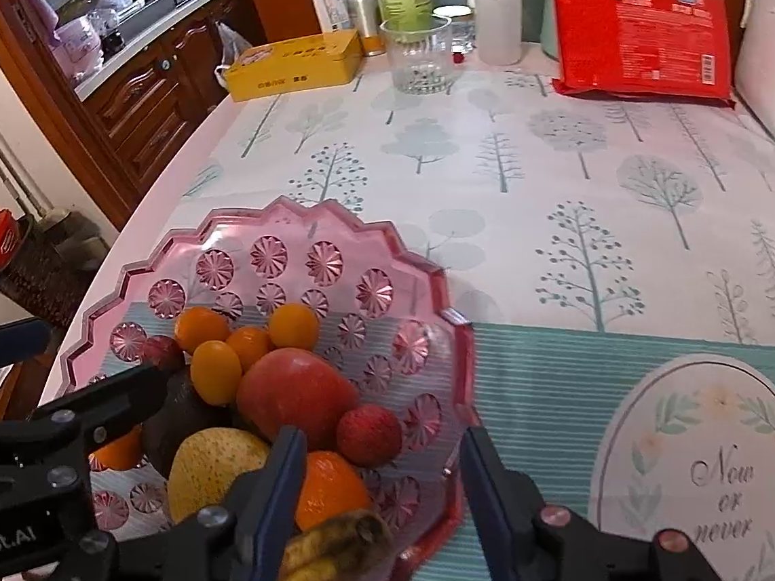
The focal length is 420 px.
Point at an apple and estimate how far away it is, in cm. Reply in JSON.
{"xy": [296, 398], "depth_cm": 19.9}
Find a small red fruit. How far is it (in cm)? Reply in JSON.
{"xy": [369, 435], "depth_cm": 18.9}
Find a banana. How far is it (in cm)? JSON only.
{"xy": [323, 559], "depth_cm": 12.9}
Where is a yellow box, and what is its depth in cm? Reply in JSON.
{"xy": [294, 66], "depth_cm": 45.9}
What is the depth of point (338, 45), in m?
0.454
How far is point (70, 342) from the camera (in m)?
0.332
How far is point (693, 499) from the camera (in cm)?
18.8
